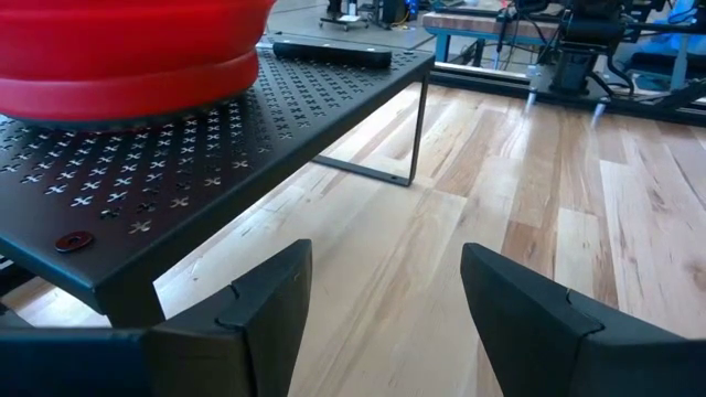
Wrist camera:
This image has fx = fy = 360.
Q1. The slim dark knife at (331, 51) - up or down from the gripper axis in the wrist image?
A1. up

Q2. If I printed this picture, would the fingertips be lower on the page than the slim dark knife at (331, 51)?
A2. yes

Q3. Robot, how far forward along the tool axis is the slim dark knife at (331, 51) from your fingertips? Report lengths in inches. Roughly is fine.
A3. 9 inches

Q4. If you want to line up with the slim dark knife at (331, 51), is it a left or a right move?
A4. left

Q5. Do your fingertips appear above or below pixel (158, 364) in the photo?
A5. above

